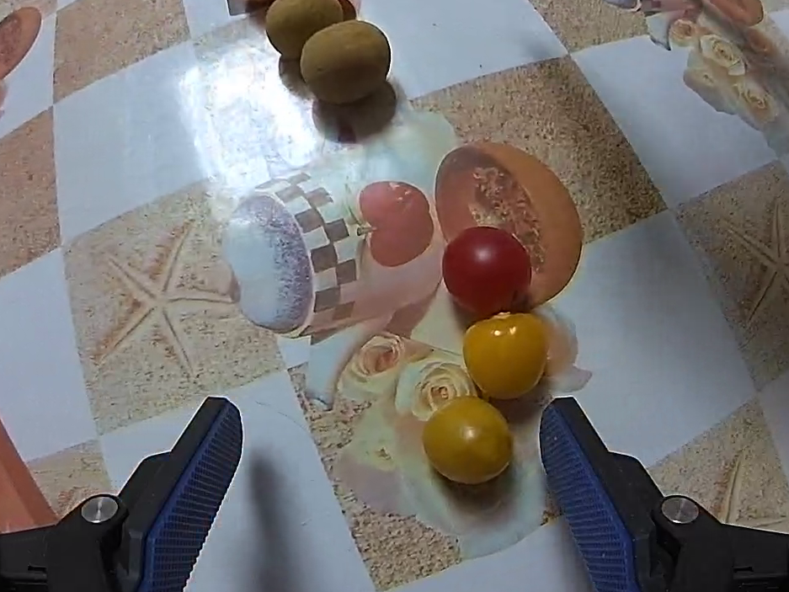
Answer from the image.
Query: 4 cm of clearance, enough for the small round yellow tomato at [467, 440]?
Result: Yes
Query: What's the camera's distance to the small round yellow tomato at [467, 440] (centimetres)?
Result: 11.4
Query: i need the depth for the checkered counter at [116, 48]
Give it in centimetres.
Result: 17.9
